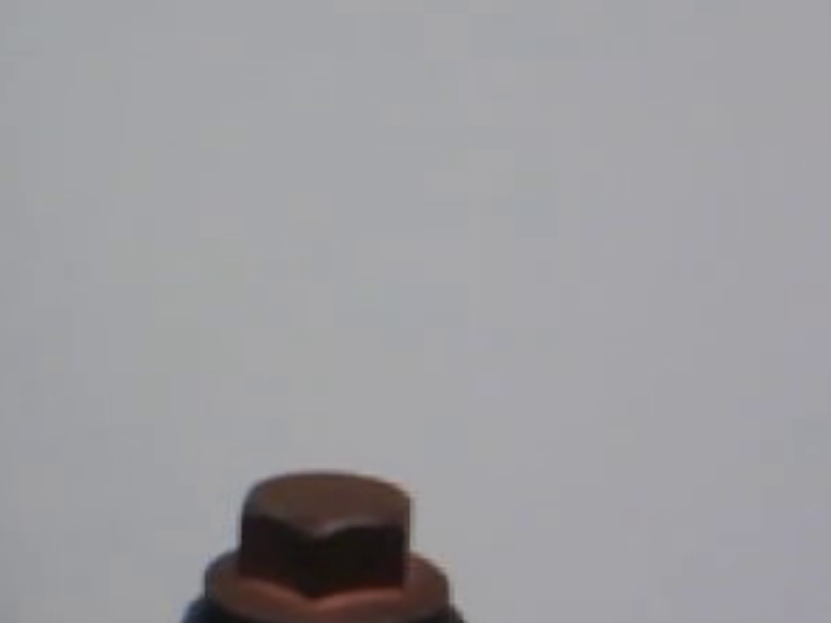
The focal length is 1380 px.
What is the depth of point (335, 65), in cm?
66.6
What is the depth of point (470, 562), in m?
0.687
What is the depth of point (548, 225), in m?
0.650
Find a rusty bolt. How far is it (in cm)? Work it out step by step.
Position in the image: (327, 554)
Endpoints: (240, 534), (408, 534)
Size in pixels = 408 - 240 = 168 px
Real size: about 1.4 cm
Depth = focal length * real size / size in pixels = 1380 * 1.4 / 168 = 11.5 cm
